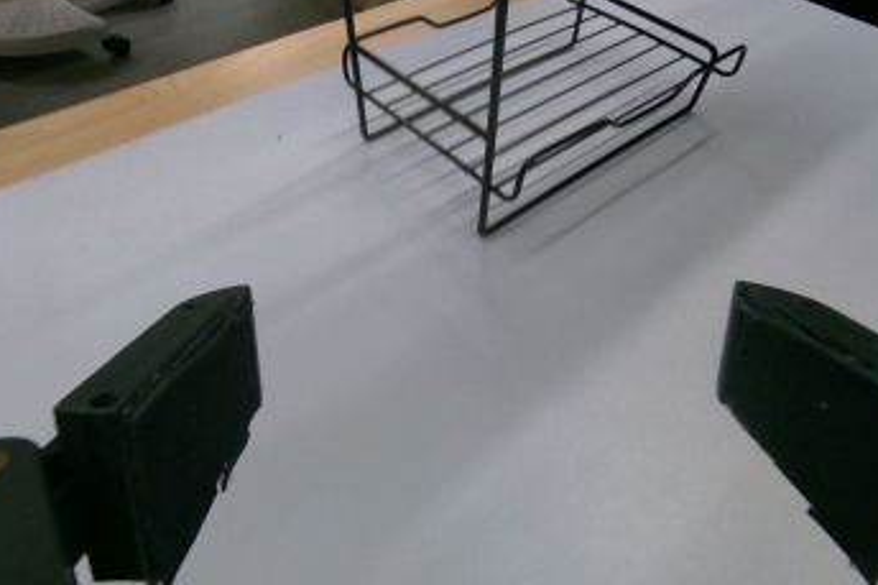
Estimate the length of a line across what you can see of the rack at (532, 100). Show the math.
True size ~ 23.2 cm
Edge pixels: (358, 103), (695, 103)
Size in the image = 695 - 358 = 337 px
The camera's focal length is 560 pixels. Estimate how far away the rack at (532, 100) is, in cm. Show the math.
Distance from the camera = focal length * true size / size in the image = 560 * 23.2 / 337 = 38.6 cm
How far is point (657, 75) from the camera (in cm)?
40.4
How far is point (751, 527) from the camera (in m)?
0.202
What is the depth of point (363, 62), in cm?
40.8
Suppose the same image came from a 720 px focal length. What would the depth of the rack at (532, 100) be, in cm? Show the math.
Distance from the camera = focal length * true size / size in the image = 720 * 23.2 / 337 = 49.6 cm
